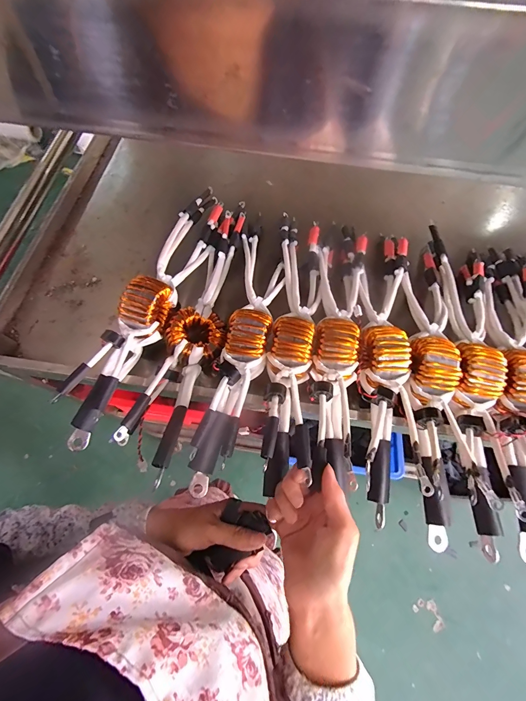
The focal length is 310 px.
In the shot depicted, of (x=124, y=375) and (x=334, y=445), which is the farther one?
(x=124, y=375)

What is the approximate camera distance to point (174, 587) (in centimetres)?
24.9

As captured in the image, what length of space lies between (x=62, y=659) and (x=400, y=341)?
38.6 centimetres

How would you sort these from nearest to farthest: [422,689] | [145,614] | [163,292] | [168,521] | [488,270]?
[145,614] → [168,521] → [163,292] → [488,270] → [422,689]

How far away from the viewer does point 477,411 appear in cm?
35.3

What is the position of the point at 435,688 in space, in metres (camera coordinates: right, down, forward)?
(0.555, 1.087, 0.996)

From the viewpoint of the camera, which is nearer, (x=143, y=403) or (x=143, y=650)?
(x=143, y=650)

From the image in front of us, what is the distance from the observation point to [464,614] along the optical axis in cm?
105.0

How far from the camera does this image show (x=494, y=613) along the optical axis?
1.036 metres

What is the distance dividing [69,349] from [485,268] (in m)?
0.670

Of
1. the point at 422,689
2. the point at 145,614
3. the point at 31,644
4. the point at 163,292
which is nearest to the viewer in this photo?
the point at 31,644

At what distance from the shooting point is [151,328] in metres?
0.396

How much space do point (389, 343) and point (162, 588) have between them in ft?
1.064

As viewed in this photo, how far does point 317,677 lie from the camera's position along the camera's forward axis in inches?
9.51

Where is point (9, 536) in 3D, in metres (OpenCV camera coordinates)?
(-0.262, 0.192, 0.321)

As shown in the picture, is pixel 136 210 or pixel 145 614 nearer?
pixel 145 614

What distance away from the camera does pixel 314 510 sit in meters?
0.308

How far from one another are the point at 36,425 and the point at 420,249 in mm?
1496

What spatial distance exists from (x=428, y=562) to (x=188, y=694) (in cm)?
128.5

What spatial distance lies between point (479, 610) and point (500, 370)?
3.904ft

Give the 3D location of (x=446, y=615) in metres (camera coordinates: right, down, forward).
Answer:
(0.631, 0.913, 1.066)

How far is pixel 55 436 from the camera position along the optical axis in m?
1.253

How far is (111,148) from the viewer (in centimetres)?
61.5
